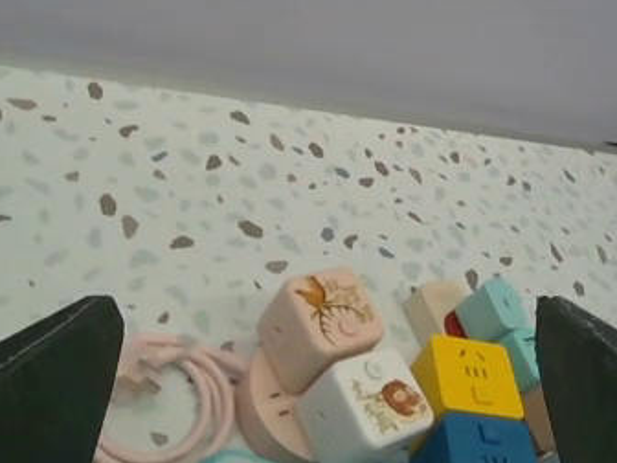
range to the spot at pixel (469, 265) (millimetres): 671
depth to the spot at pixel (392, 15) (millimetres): 675
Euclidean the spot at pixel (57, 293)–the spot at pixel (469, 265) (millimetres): 368
